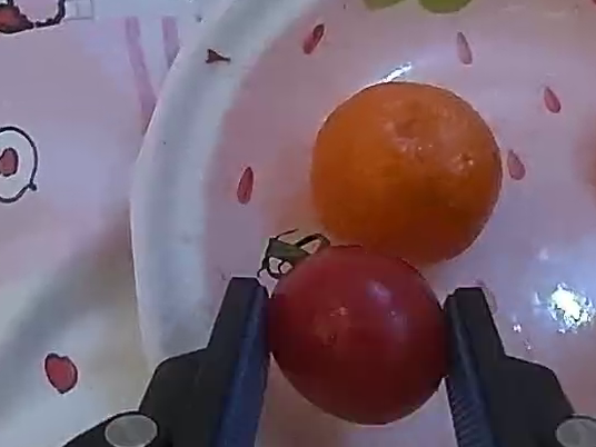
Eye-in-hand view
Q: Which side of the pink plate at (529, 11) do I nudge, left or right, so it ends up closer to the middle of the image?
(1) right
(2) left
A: (1) right
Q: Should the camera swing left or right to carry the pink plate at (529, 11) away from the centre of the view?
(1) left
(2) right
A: (1) left
